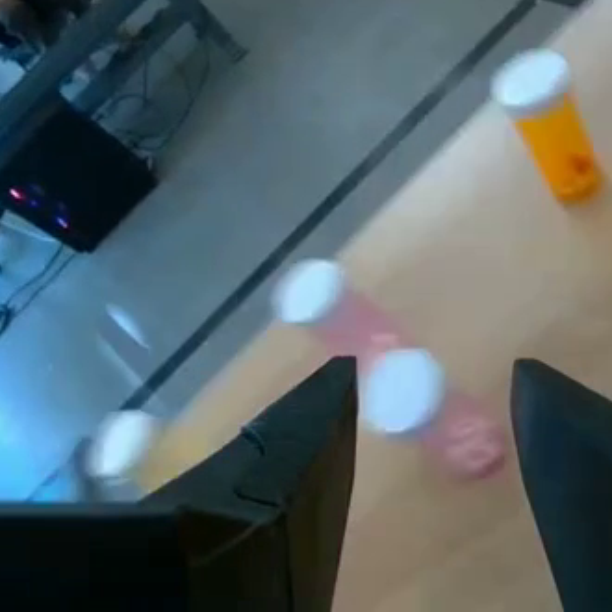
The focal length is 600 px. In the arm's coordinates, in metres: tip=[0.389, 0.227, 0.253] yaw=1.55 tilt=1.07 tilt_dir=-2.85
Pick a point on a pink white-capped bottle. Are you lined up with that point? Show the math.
Pink white-capped bottle: pixel (431, 414)
Where the gripper would land, going straight down: (598, 528)
Gap right in the image: about -0.027 m
Gap up in the image: about 0.020 m
Image right, in the arm's axes = (cos(yaw), sin(yaw)) = (cos(1.55), sin(1.55)) = (0.021, 1.000)
Image up, in the arm's axes = (-sin(yaw), cos(yaw)) = (-1.000, 0.021)
Move = gap right * image right + gap up * image up = -0.027 * (0.021, 1.000) + 0.020 * (-1.000, 0.021) = (-0.021, -0.027) m
Target = tip + move = (0.389, 0.227) + (-0.021, -0.027) = (0.368, 0.200) m
Length of the move = sqrt((-0.021)^2 + (-0.027)^2) = 0.034 m
Lined up (within 0.02 m)? 0.034 >= 0.02, so no
